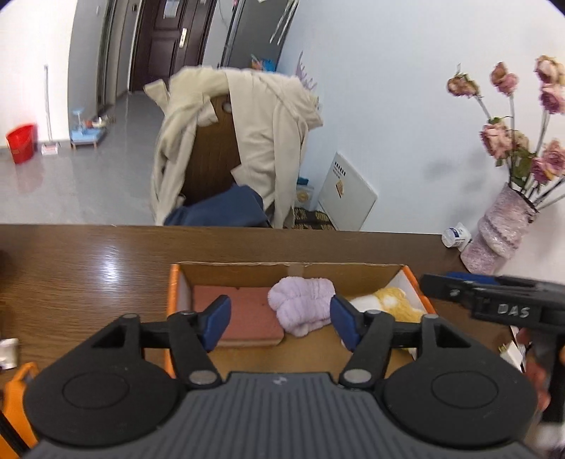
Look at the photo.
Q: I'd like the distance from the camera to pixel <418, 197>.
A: About 0.844m
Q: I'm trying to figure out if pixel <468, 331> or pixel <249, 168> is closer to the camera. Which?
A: Pixel <468, 331>
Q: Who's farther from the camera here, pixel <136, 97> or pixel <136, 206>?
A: Pixel <136, 97>
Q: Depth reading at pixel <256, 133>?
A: About 0.807m
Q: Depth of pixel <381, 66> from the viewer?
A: About 0.961m
